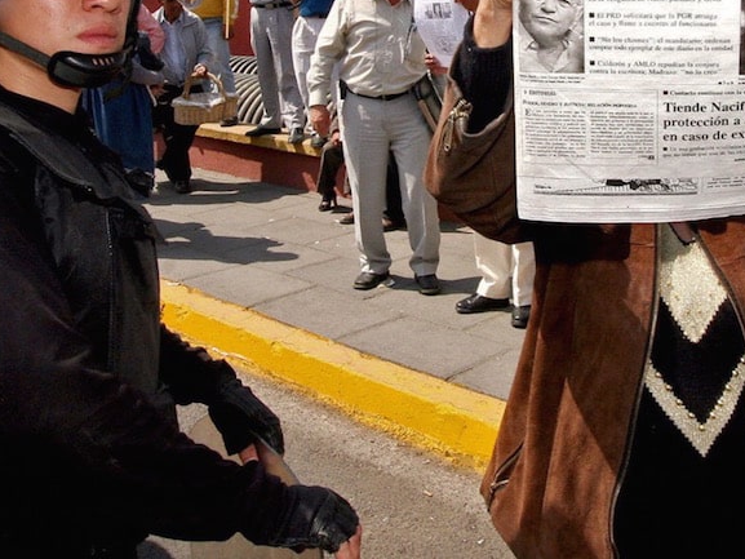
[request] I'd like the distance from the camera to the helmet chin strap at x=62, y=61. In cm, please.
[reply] Depth: 139.6 cm.
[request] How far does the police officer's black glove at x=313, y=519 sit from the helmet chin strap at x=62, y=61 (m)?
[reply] Estimated: 0.571 m.
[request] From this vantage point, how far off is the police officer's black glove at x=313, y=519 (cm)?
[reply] 135.9 cm, roughly.
